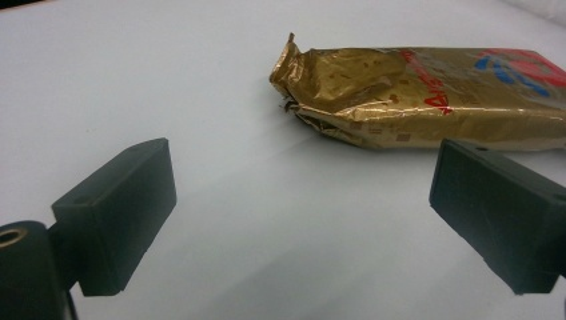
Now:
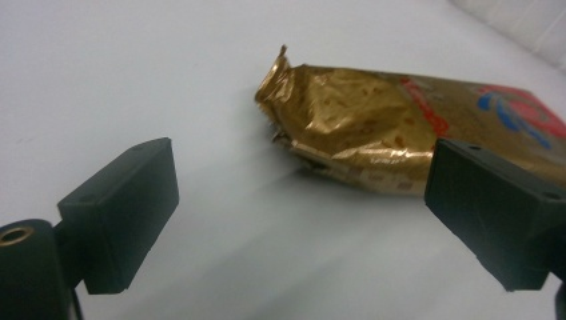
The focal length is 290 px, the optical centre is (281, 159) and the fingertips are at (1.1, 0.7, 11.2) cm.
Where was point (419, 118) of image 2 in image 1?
[414, 79]
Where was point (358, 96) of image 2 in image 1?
[360, 69]
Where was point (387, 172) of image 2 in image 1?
[385, 125]
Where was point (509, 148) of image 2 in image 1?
[503, 98]
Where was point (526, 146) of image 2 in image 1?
[522, 95]
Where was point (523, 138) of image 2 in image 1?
[520, 89]
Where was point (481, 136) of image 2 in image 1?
[474, 90]
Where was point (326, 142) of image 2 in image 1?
[330, 105]
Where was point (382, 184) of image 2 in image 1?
[382, 137]
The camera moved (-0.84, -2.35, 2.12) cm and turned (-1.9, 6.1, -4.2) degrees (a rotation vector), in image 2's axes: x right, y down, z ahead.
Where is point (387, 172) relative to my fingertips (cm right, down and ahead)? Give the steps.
Same point in image 1: (385, 125)
Lens distortion: small
With the camera's turn undone = (385, 125) rotated by (1.9, -6.1, 4.2) degrees = (354, 123)
Shift in y = 123 − 172 = -49 px
Pixels from centre = 123 − 159 = -36 px
Depth = (focal length × move down − pixels from centre × move ahead) / shift = (290 × (-2.35) − (-36) × 2.12) / (-49) = (-681.5 − (-76.32)) / (-49) = -605.18 / (-49) = 12.4 cm
Right of the camera = (x − centre x) × depth / focal length = (387 − 281) × 12.4 / 290 = 4.5 cm
Down from the camera = (y − centre y) × depth / focal length = (172 − 159) × 12.4 / 290 = 0.6 cm
From the fingertips = (right, down, depth) − fingertips = (4.5, 0.6, 12.4) − (1.1, 0.7, 11.2) = (3.4, -0.1, 1.2) cm
Would the fingertips close on that exact spot? maybe
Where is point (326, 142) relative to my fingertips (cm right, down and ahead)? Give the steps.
Same point in image 1: (330, 105)
Lens distortion: small
With the camera's turn undone = (330, 105) rotated by (1.9, -6.1, 4.2) degrees = (303, 98)
Shift in y = 98 − 142 = -44 px
Pixels from centre = 98 − 159 = -61 px
Depth = (focal length × move down − pixels from centre × move ahead) / shift = (290 × (-2.35) − (-61) × 2.12) / (-44) = (-681.5 − (-129.32)) / (-44) = -552.18 / (-44) = 12.5 cm
Right of the camera = (x − centre x) × depth / focal length = (326 − 281) × 12.5 / 290 = 1.9 cm
Down from the camera = (y − centre y) × depth / focal length = (142 − 159) × 12.5 / 290 = -0.7 cm
From the fingertips = (right, down, depth) − fingertips = (1.9, -0.7, 12.5) − (1.1, 0.7, 11.2) = (0.8, -1.4, 1.3) cm
Would the fingertips close on that exact spot? no
